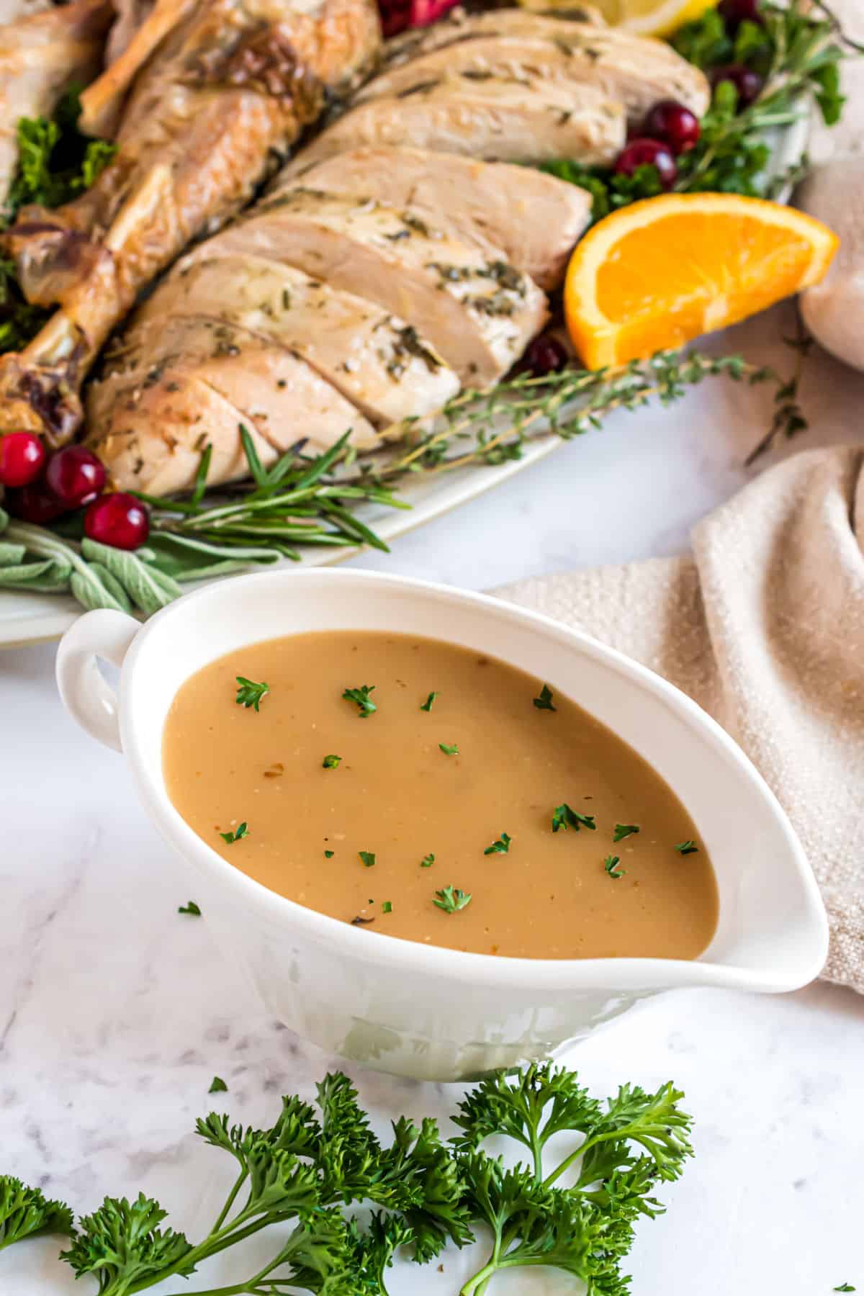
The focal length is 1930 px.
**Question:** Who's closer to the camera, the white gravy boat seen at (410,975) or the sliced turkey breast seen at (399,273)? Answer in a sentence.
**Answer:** For the white gravy boat seen at (410,975) versus the sliced turkey breast seen at (399,273), closer to the camera is the white gravy boat.

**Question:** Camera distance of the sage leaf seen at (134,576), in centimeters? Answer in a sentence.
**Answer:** The sage leaf seen at (134,576) lies at roughly 50.9 cm from the camera.

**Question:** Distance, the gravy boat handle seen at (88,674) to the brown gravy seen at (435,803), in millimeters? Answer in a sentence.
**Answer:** The 3D distance between the gravy boat handle seen at (88,674) and the brown gravy seen at (435,803) comes to 81 mm.

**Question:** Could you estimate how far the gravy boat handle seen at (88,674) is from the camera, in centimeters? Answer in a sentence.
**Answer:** The gravy boat handle seen at (88,674) has a depth from the camera of 41.7 cm.

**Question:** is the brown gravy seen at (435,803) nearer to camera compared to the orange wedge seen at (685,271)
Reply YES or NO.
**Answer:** YES

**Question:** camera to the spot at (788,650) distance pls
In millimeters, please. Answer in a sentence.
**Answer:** From the lens, the spot at (788,650) is about 520 mm away.

